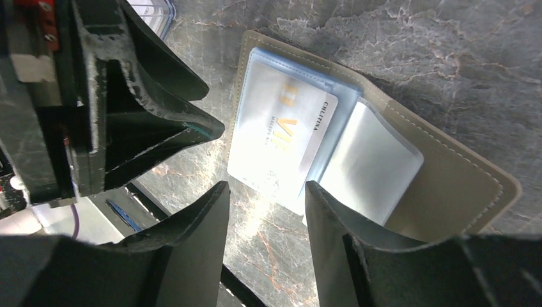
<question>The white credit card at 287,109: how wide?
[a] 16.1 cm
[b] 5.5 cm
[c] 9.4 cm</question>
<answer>b</answer>
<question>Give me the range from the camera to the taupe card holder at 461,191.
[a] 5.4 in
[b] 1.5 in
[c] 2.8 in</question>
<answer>a</answer>
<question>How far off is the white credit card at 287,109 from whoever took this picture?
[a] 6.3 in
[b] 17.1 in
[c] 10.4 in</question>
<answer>a</answer>
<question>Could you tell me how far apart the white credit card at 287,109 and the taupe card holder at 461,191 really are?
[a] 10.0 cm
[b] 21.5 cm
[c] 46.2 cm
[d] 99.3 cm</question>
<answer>a</answer>
